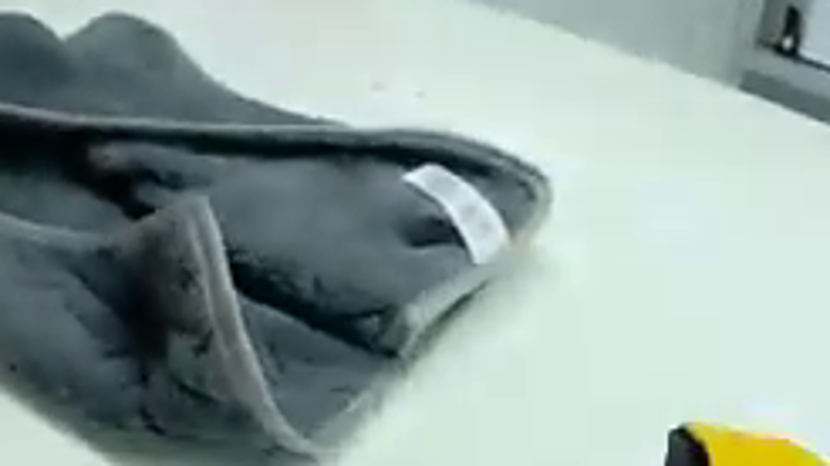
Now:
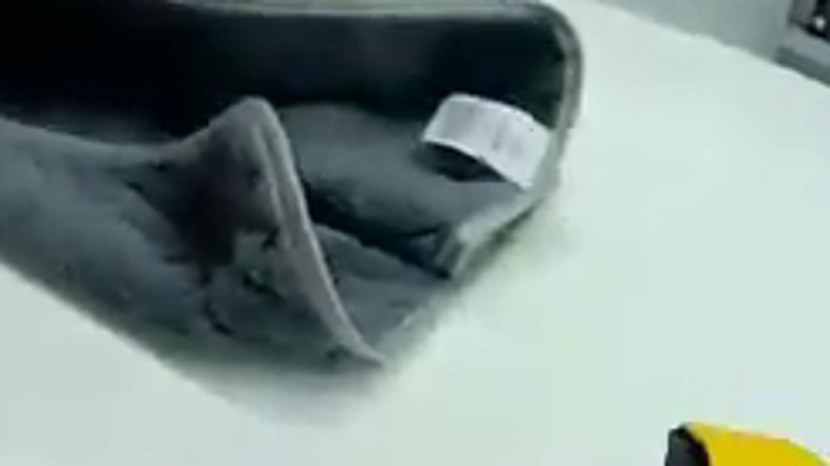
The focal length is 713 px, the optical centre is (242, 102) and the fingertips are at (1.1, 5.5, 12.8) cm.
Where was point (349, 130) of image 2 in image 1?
[299, 208]
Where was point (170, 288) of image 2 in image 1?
[109, 385]
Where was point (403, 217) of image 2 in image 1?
[348, 300]
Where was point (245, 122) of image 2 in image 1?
[183, 219]
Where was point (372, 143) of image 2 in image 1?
[323, 221]
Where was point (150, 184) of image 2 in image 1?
[94, 272]
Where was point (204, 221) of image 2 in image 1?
[143, 317]
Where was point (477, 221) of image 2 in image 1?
[425, 301]
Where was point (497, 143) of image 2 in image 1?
[454, 210]
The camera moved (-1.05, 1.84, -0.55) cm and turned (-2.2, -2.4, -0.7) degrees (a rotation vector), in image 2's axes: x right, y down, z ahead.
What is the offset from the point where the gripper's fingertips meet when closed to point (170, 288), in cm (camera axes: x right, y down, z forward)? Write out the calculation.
Match in image 1: (109, 385)
Lens distortion: too large to triangulate
Depth ≈ 21.1 cm
Right of the camera ≈ -2.2 cm
Down from the camera ≈ 5.7 cm
From the fingertips = (right, down, depth) - fingertips = (-2.2, 5.7, 21.1) - (1.1, 5.5, 12.8) = (-3.3, 0.2, 8.3) cm
Would the fingertips close on that exact spot? no
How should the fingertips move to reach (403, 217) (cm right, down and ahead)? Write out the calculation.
Match in image 1: (348, 300)
Lens distortion: small
Corrected for the turn = (348, 300) rotated by (2.2, 2.4, 0.7) degrees = (375, 274)
Parallax in y = 274 - 217 = 57 px
Pixels from centre = 274 - 102 = 172 px
Depth = (focal length · move down - pixels from centre · move ahead) / parallax = (713 · 1.84 - 172 · (-0.55)) / 57 = (1311.92 - (-94.6)) / 57 = 1406.52 / 57 = 24.7 cm
Right of the camera ≈ 5.7 cm
Down from the camera ≈ 4.1 cm
From the fingertips = (right, down, depth) - fingertips = (5.7, 4.1, 24.7) - (1.1, 5.5, 12.8) = (4.6, -1.4, 11.9) cm
Would the fingertips close on that exact spot? no
